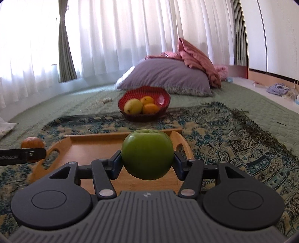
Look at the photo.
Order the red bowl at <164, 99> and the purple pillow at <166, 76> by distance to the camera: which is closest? red bowl
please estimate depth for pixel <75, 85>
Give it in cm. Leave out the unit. 170.6
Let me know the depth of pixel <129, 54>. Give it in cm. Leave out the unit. 151.7
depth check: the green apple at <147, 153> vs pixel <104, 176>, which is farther green apple at <147, 153>
